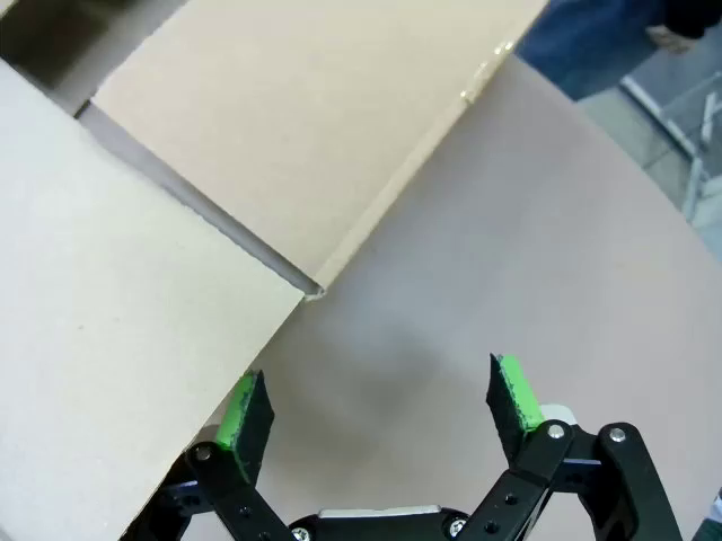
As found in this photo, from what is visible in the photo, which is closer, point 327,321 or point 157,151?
point 157,151

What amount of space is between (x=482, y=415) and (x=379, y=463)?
0.074m

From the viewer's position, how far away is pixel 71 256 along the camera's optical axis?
11.1 centimetres

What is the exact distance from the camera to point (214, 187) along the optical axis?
0.133m

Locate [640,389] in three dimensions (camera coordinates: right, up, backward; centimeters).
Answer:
(22.5, -8.9, -26.8)

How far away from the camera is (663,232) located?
288 millimetres

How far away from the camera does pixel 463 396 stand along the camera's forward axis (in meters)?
0.251

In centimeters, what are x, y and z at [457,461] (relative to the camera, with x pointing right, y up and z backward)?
(6.3, -12.0, -24.6)

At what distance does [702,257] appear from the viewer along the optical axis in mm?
293

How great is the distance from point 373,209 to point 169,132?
3.18 inches

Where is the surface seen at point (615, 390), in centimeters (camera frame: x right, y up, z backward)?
(19.6, -8.6, -26.5)

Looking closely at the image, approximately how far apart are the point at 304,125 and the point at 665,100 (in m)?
1.938

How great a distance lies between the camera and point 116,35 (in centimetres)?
24.5

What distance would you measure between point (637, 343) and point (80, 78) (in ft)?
1.601

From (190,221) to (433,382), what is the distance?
179mm

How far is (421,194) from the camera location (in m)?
0.261

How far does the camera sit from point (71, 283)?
107 millimetres

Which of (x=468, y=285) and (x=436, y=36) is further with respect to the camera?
(x=468, y=285)

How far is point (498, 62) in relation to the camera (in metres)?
0.160

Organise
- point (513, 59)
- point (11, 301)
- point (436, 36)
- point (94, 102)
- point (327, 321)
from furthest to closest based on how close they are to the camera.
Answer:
point (513, 59), point (327, 321), point (436, 36), point (94, 102), point (11, 301)

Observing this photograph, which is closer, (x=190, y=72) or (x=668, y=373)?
(x=190, y=72)

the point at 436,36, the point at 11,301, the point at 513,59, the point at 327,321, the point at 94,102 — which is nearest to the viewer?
the point at 11,301

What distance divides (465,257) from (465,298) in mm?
26
